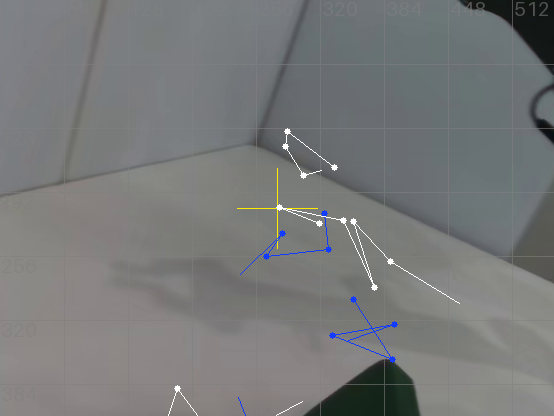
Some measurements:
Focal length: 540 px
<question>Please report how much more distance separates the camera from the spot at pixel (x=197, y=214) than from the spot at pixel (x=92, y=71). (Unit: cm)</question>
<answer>8 cm</answer>
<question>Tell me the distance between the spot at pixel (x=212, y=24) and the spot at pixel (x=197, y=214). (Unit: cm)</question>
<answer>19 cm</answer>
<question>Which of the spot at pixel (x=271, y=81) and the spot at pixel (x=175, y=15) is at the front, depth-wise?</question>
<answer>the spot at pixel (x=175, y=15)</answer>
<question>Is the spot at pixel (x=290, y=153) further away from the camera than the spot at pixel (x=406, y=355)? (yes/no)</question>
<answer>yes</answer>
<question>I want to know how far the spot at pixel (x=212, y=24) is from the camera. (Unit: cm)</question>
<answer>55 cm</answer>
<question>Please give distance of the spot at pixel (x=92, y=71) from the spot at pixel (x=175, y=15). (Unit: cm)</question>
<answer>10 cm</answer>
